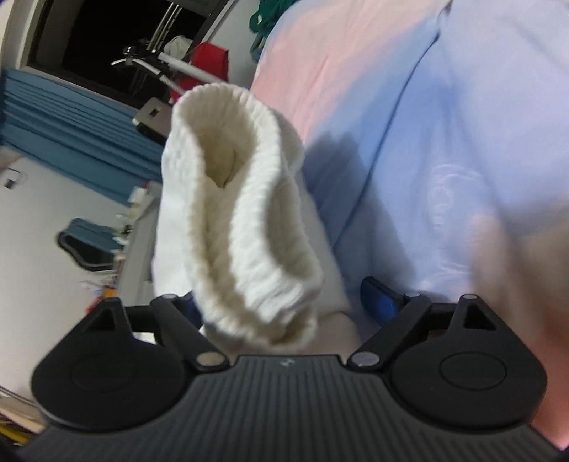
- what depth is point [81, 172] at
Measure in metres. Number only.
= 1.826
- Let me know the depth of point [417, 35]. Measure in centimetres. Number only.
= 18.8
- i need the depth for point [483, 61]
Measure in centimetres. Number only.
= 12.5
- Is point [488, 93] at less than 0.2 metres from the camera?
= Yep.
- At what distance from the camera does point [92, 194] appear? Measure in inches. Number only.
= 79.4
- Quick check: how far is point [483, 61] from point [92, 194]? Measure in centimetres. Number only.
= 277.9
